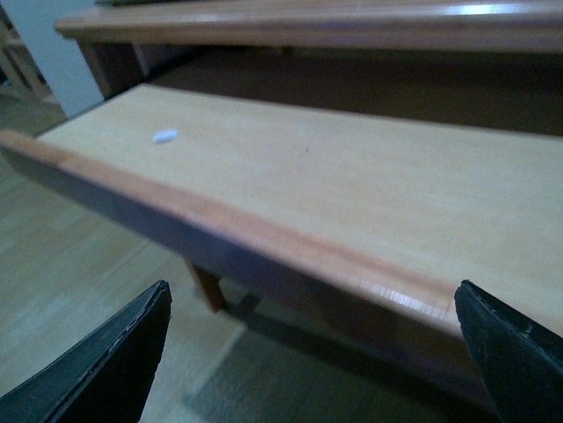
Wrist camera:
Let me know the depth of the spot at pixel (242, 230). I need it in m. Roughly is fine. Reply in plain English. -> The estimated depth of the spot at pixel (242, 230) from the camera is 0.20 m.
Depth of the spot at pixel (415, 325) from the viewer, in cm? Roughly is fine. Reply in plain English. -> From the lens, the spot at pixel (415, 325) is about 15 cm away.
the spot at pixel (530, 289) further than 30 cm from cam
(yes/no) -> no
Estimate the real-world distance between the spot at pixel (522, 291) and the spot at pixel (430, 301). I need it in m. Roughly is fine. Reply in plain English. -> The distance from the spot at pixel (522, 291) to the spot at pixel (430, 301) is 0.06 m.
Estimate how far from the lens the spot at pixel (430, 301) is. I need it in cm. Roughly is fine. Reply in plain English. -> Relative to the camera, the spot at pixel (430, 301) sits at a depth of 14 cm.
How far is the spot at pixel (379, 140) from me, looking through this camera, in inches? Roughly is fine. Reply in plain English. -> Looking through the camera, the spot at pixel (379, 140) is about 12 in away.
